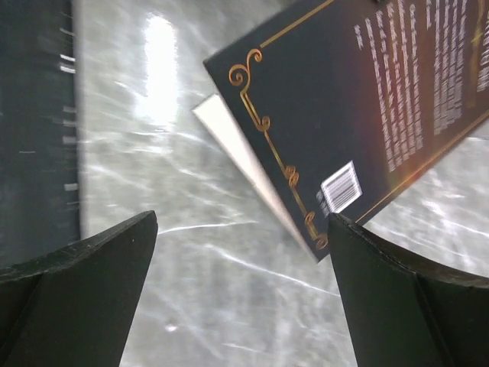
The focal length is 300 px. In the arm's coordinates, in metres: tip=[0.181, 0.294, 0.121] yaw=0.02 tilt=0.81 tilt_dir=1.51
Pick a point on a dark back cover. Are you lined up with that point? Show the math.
Dark back cover: pixel (40, 221)
Where the gripper would land if lowered vertically: (234, 194)
Offset right in the picture: about -0.163 m
Offset up in the picture: about -0.022 m
Picture right, in the arm's axes = (cos(yaw), sin(yaw)) = (cos(0.02), sin(0.02)) = (1.000, 0.020)
Picture up, in the arm's axes = (-sin(yaw), cos(yaw)) = (-0.020, 1.000)
Move = offset right * picture right + offset up * picture up = -0.163 * (1.000, 0.020) + (-0.022) * (-0.020, 1.000) = (-0.163, -0.025) m
Target = tip + move = (0.181, 0.294) + (-0.163, -0.025) = (0.018, 0.269) m
Distance to move = sqrt((-0.163)^2 + (-0.025)^2) = 0.165 m
Lined up (within 0.02 m)? 0.165 >= 0.02, so no
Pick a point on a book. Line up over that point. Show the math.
Book: pixel (347, 95)
Where the gripper would land if lowered vertically: (234, 194)
Offset right in the picture: about 0.055 m
Offset up in the picture: about 0.061 m
Picture right, in the arm's axes = (cos(yaw), sin(yaw)) = (cos(0.02), sin(0.02)) = (1.000, 0.020)
Picture up, in the arm's axes = (-sin(yaw), cos(yaw)) = (-0.020, 1.000)
Move = offset right * picture right + offset up * picture up = 0.055 * (1.000, 0.020) + 0.061 * (-0.020, 1.000) = (0.054, 0.062) m
Target = tip + move = (0.181, 0.294) + (0.054, 0.062) = (0.235, 0.356) m
Distance to move = sqrt(0.054^2 + 0.062^2) = 0.082 m
Lined up already (within 0.02 m)? 0.082 >= 0.02, so no
